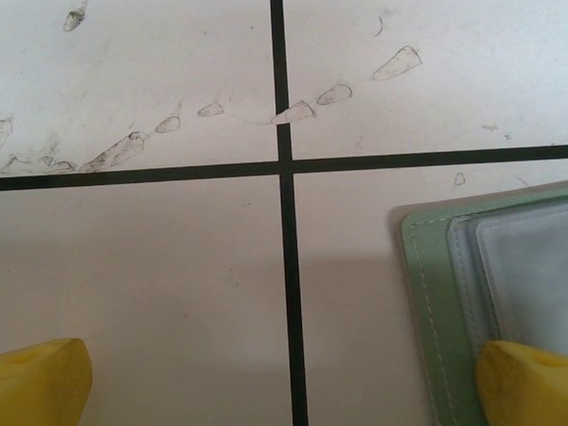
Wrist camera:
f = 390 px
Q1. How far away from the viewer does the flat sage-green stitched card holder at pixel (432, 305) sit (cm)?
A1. It's about 10.2 centimeters away.

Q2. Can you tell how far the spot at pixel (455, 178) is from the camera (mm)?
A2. The depth is 109 millimeters.

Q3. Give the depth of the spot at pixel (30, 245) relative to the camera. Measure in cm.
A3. 10.7 centimeters, roughly.

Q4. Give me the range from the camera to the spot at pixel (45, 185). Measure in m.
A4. Around 0.110 meters.

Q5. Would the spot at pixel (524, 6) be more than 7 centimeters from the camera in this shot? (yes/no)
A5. yes

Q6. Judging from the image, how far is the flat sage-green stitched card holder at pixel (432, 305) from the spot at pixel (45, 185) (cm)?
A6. Best guess: 11.2 centimeters.

